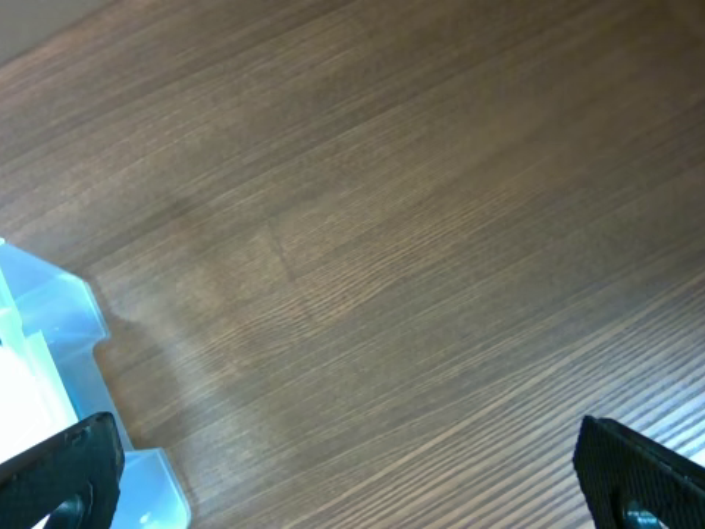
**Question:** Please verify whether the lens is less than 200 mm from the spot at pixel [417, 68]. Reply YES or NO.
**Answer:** NO

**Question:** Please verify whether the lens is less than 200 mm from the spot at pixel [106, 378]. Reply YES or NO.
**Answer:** NO

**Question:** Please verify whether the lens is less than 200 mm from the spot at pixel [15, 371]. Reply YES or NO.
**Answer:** NO

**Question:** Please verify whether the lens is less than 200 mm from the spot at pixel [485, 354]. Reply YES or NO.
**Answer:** NO

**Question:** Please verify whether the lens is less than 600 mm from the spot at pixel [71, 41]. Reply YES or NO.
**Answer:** YES

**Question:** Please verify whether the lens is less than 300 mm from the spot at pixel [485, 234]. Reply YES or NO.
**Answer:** NO

